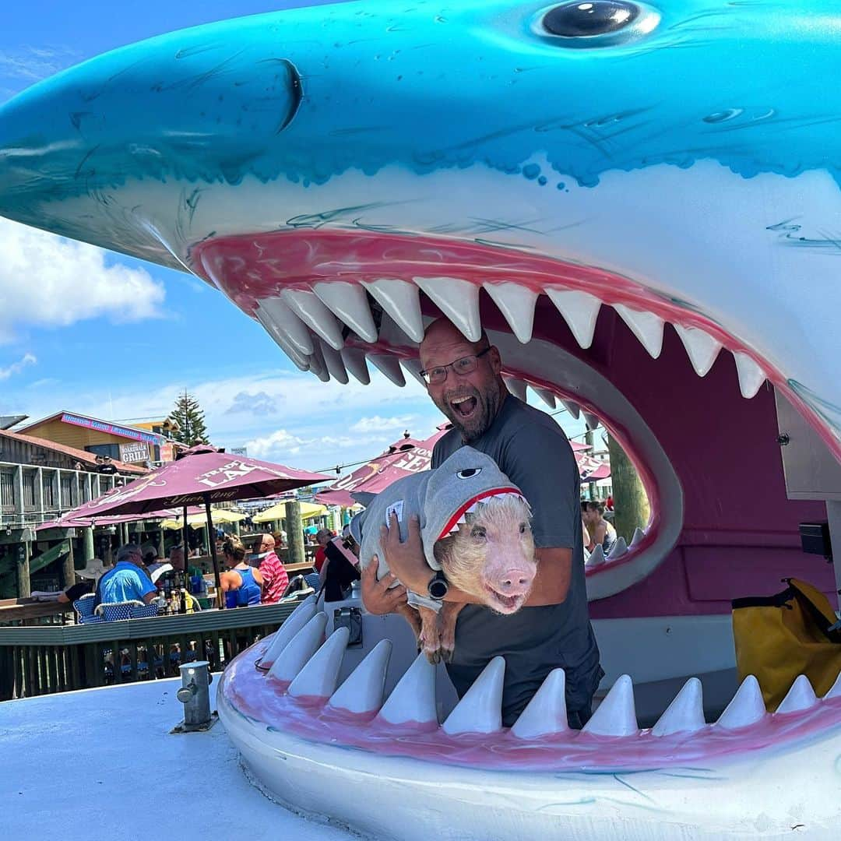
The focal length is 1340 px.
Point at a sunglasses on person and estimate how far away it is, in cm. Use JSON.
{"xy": [455, 367], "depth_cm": 299.4}
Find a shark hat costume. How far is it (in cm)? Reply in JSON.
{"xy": [430, 507], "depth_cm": 249.0}
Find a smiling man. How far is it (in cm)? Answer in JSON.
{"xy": [550, 527], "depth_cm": 267.2}
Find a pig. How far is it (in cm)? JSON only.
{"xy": [456, 540], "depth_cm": 243.9}
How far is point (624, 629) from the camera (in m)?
3.804
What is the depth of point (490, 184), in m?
2.221
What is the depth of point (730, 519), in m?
3.798
